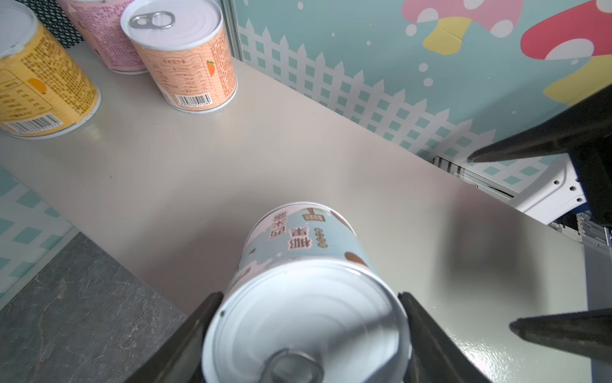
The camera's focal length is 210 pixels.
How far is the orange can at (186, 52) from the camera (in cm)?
16.4
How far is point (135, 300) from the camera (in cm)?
43.1
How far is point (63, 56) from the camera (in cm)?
17.1
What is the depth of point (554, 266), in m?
0.179
